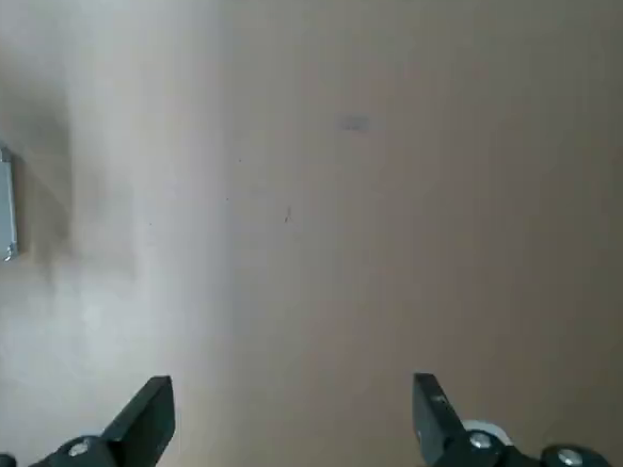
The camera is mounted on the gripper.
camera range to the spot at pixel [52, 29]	0.565 m.
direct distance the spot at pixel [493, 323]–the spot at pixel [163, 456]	0.525 m.
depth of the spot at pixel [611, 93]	0.514 m.
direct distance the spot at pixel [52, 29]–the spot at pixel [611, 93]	0.742 m.
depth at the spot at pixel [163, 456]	0.626 m.
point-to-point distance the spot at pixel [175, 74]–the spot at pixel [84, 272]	0.311 m.
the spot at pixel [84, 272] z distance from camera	0.600 m.
